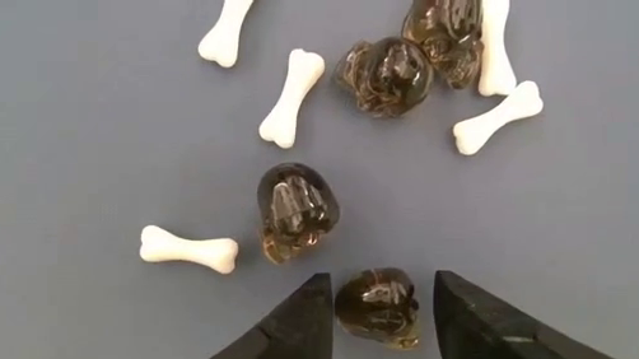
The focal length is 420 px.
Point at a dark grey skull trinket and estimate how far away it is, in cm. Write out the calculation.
Position in the image: (377, 308)
Edges: (335, 308), (418, 308)
Apparent span = 418 - 335 = 83 px
Physical span ≈ 2.1 cm
Depth = focal length · physical span / apparent span = 420 · 2.1 / 83 = 10.6 cm
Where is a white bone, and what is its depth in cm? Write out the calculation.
Position in the image: (189, 250)
Edges: (142, 242), (236, 257)
Apparent span = √((236 - 142)² + (257 - 242)²) = 95 px
Physical span ≈ 2.4 cm
Depth = focal length · physical span / apparent span = 420 · 2.4 / 95 = 10.6 cm
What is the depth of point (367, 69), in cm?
9.8
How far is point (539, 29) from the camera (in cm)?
10.9
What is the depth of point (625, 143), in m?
0.113
